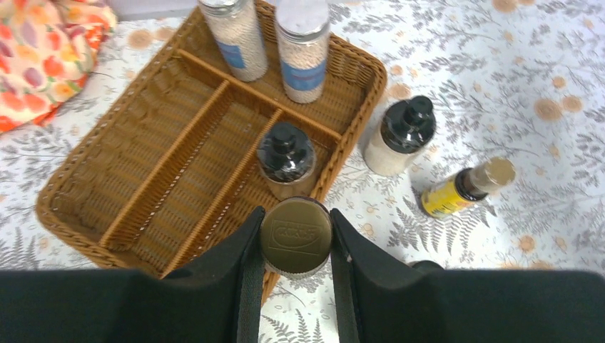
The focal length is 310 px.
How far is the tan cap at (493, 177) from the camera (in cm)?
26.9
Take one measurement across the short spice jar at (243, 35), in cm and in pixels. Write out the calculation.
Actual size ~ 5.6 cm
Edge pixels: (216, 42), (260, 31)
Size in the image = sqrt((260 - 216)**2 + (42 - 31)**2) = 45 px
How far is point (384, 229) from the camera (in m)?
0.410
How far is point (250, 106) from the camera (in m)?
0.447
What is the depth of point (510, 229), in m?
0.409
